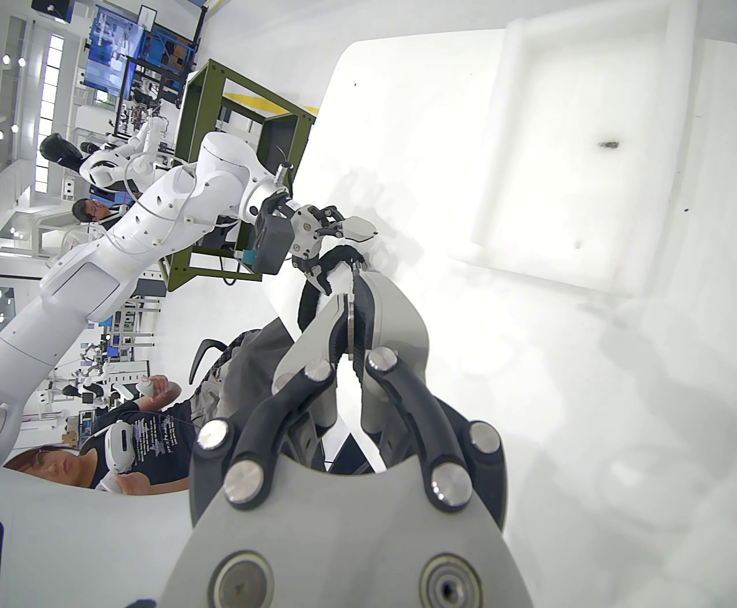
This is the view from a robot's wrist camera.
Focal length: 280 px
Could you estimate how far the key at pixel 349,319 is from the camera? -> 11.4 cm.
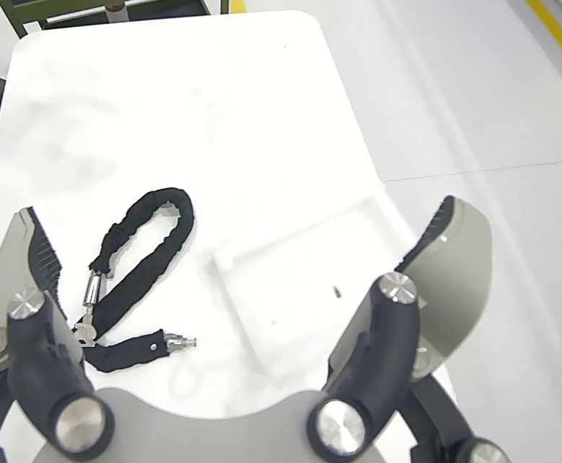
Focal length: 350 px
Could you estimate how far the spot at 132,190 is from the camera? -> 48.1 cm.
